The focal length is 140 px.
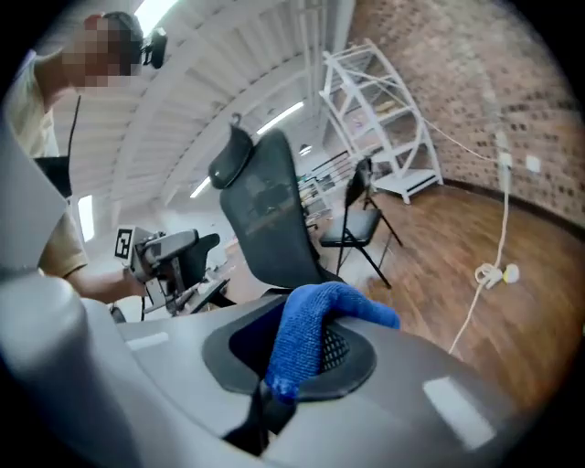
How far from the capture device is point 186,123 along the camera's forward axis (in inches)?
69.61

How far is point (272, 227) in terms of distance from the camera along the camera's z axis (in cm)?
45.0

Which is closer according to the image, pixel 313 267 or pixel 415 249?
pixel 313 267

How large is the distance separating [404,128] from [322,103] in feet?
10.210

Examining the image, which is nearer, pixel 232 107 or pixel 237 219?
pixel 237 219

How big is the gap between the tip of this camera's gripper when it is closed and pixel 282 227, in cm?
31.6

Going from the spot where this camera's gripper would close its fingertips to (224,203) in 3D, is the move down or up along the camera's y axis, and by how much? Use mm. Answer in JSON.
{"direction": "up", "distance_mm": 178}

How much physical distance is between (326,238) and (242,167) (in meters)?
0.721

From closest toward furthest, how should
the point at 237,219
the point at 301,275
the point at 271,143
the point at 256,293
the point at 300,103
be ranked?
the point at 271,143
the point at 301,275
the point at 237,219
the point at 256,293
the point at 300,103

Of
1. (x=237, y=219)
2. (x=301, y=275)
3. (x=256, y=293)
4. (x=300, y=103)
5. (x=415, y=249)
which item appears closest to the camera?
(x=301, y=275)

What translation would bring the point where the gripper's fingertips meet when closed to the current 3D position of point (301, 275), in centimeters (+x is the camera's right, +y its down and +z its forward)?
(3.1, 10.0, 33.0)

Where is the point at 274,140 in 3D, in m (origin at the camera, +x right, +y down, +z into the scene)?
(-0.049, -0.226, 0.315)

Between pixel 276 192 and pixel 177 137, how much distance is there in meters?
3.194

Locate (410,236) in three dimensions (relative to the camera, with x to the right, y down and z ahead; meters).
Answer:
(0.988, 0.062, 0.958)

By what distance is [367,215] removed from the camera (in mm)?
896

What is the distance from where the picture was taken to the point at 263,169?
0.389m

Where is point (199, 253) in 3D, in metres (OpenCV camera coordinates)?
(-0.187, 0.049, 0.241)

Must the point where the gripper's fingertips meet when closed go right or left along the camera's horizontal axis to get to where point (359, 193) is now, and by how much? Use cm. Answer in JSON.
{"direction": "right", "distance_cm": 34.6}

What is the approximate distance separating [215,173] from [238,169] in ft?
0.497

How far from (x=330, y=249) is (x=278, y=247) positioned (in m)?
1.192

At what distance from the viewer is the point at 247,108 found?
2019 millimetres

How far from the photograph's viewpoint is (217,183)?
552 mm

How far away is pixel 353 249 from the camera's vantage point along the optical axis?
1.308 metres

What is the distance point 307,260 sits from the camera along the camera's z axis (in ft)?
1.270

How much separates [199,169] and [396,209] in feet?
16.518

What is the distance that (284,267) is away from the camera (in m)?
0.485
